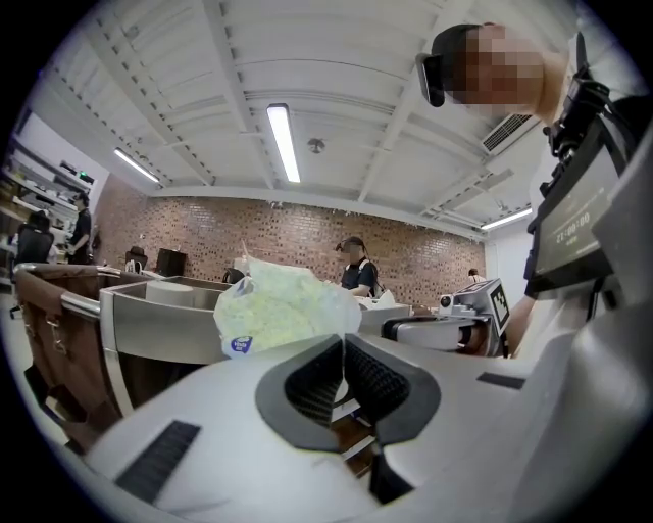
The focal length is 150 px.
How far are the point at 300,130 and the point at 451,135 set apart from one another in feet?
5.82

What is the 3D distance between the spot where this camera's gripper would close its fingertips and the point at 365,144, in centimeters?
203.9

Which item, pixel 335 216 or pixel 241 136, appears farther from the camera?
pixel 335 216

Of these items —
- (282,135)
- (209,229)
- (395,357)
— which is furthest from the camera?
(209,229)

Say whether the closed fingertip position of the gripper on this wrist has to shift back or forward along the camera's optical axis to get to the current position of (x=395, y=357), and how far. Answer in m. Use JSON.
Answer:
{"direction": "back", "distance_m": 0.039}

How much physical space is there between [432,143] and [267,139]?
2.10 m

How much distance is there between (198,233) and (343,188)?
281.8cm

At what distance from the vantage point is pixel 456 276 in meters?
2.69

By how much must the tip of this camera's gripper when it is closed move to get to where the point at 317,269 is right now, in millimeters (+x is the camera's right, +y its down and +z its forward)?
(-260, 119, 2370)

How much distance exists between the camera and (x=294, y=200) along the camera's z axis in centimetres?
260.5

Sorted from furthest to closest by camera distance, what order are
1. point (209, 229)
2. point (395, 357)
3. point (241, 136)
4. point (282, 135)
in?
point (209, 229) > point (241, 136) > point (282, 135) > point (395, 357)

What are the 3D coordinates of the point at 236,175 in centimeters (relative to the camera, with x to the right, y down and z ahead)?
(-183.2, -157.5, 241.1)

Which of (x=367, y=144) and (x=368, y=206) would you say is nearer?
(x=367, y=144)

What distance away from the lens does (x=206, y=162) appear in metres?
2.03

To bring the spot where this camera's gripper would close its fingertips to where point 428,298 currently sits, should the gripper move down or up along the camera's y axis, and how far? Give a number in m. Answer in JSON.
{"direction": "down", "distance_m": 0.696}

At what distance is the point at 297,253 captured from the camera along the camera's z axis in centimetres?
248.7

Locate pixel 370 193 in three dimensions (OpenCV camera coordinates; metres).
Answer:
(0.676, -1.173, 2.611)

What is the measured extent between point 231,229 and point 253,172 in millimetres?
1089

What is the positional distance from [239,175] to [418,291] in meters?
3.96

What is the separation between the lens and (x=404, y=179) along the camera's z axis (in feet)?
6.92

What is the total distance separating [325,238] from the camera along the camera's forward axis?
2.58 m

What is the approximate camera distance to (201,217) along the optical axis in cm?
236.3

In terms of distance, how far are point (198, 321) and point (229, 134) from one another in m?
2.57

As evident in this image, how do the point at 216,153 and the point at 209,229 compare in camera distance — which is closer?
the point at 216,153

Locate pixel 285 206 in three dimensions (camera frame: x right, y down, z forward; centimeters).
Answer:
(-85.8, -92.4, 259.8)

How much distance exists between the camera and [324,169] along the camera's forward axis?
86.65 inches

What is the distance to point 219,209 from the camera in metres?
2.44
